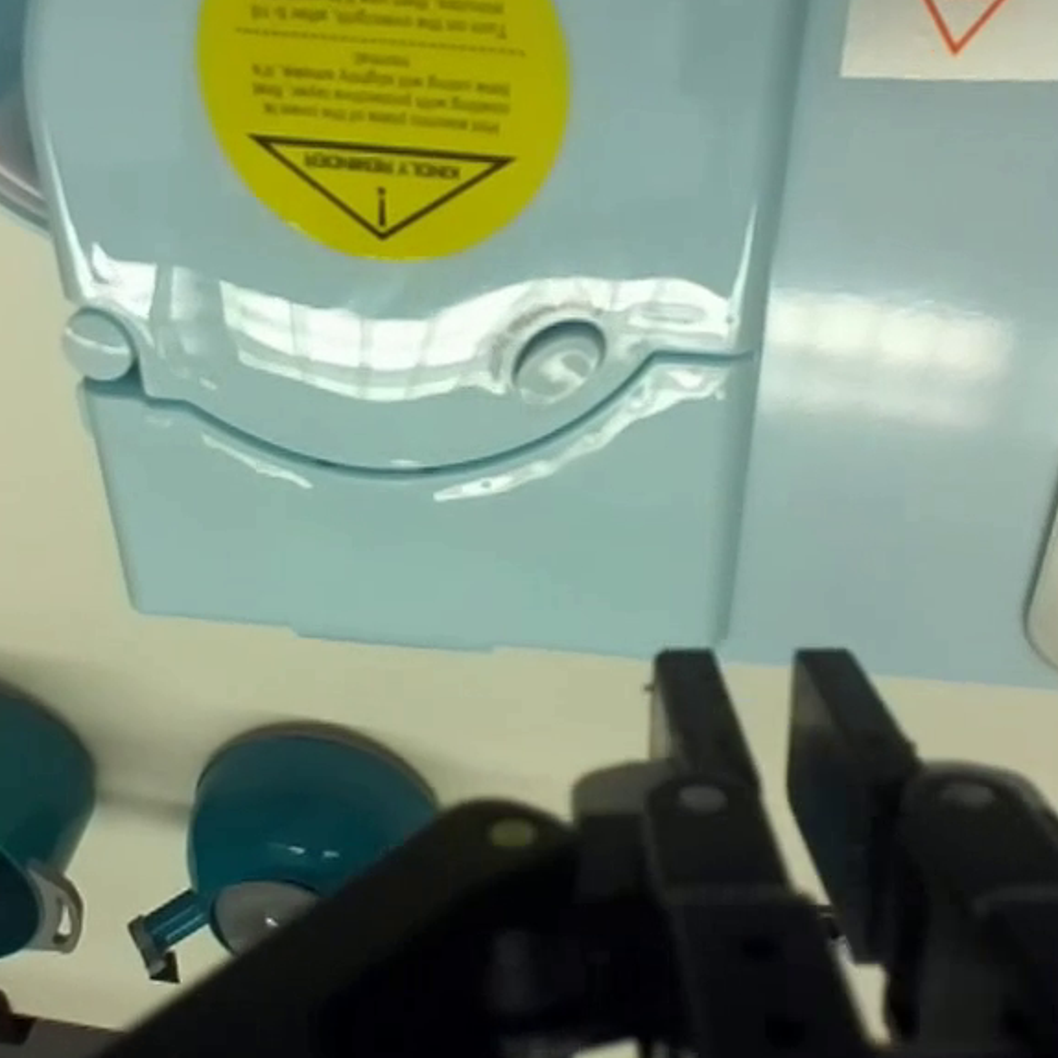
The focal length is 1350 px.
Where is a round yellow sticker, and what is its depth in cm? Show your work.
Location: (382, 43)
Edges: (201, 81), (568, 81)
Span in the image = 568 - 201 = 367 px
Physical span: about 6.4 cm
Depth = focal length * physical span / span in the image = 1350 * 6.4 / 367 = 23.5 cm
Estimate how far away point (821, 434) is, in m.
0.265
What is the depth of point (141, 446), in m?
0.286
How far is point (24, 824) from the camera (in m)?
0.610
